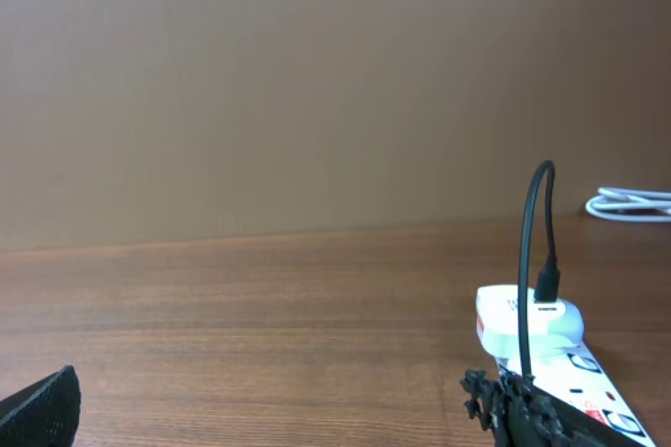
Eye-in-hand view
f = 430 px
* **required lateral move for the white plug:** right
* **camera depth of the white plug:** 31.1 centimeters
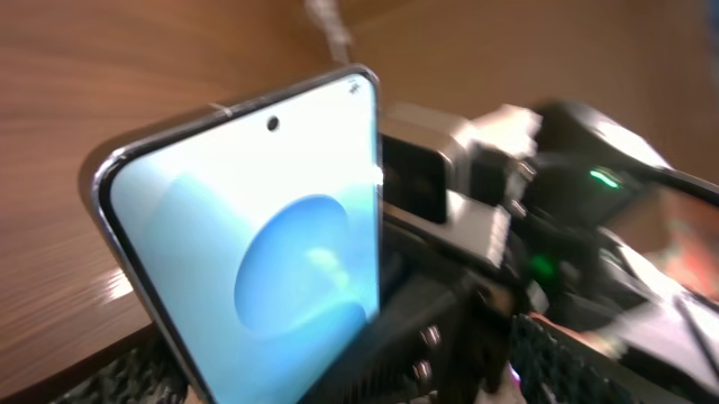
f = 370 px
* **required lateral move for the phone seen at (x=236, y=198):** left
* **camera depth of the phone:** 7.6 centimeters
